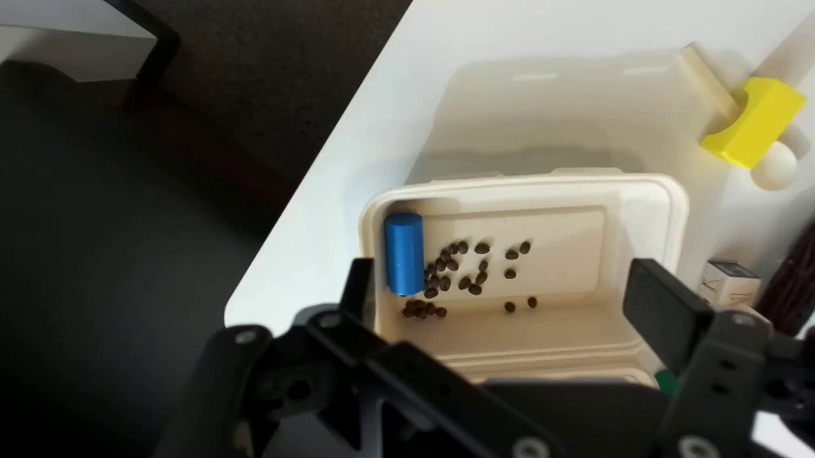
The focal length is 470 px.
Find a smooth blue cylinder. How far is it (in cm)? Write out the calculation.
Location: (403, 223)
Opposite edges: (402, 212), (406, 295)
Span in pixels = sqrt((406 - 402)^2 + (295 - 212)^2) = 83 px
True span: about 6.5 cm
Depth = focal length * true span / span in pixels = 470 * 6.5 / 83 = 36.8 cm
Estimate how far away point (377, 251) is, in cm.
35.2
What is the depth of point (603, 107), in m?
0.36
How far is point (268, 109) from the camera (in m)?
1.10
